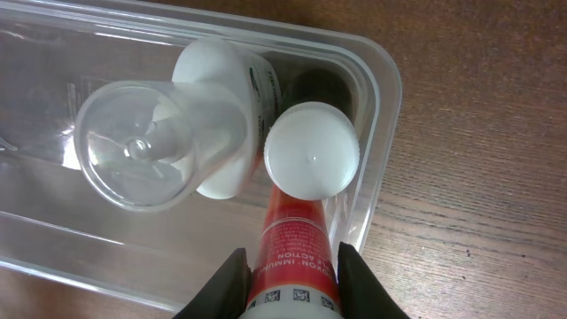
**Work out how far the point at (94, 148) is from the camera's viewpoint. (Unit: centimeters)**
Roughly 6.5 cm.

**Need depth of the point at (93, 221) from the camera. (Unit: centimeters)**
Maybe 26.0 cm.

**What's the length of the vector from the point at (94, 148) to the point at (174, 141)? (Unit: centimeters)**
1.8 cm or so.

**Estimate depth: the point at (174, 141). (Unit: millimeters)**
I'd estimate 67 mm.

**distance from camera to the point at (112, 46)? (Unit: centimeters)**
Roughly 20.9 cm.

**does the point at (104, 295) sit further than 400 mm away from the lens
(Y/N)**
N

